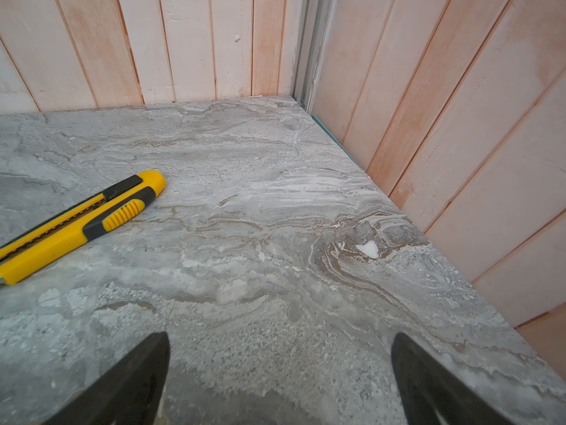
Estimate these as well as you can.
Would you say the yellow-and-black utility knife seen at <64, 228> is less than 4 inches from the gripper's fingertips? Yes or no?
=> no
